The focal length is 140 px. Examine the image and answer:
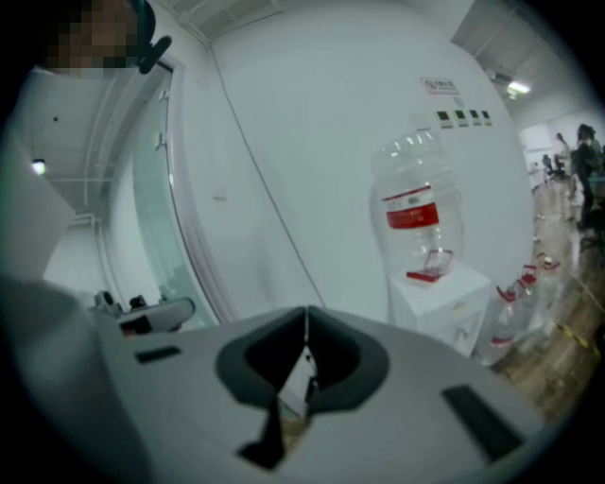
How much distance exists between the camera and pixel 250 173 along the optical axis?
623mm

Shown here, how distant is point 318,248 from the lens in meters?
0.619

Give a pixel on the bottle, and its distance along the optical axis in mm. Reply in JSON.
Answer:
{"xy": [417, 212], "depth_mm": 307}

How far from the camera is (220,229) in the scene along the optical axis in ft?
1.916

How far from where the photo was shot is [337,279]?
0.624m

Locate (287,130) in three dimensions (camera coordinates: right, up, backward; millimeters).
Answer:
(-76, 489, -550)

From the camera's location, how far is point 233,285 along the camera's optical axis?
22.19 inches

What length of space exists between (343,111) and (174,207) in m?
0.788

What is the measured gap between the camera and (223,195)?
0.648m

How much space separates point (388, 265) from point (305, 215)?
0.420 m

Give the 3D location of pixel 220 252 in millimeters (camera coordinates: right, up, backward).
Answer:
(-355, -56, -551)

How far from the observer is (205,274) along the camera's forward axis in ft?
1.495

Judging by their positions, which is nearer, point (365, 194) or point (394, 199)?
point (394, 199)

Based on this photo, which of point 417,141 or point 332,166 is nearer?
point 417,141

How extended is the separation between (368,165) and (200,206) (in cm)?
69.9

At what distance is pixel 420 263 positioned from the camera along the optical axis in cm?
48.4

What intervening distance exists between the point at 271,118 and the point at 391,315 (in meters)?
1.118

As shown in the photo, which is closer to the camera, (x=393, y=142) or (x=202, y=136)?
(x=393, y=142)
